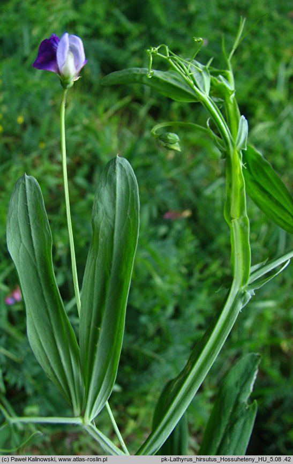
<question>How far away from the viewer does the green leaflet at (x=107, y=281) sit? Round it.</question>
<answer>0.16 m.</answer>
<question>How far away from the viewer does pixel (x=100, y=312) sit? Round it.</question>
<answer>0.16 m.</answer>
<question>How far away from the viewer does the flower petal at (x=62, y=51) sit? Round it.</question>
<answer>0.16 m.</answer>
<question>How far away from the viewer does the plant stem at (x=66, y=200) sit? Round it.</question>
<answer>0.16 m.</answer>
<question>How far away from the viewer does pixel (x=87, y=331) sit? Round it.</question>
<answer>0.16 m.</answer>
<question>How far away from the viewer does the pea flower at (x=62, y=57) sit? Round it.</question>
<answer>0.16 m.</answer>
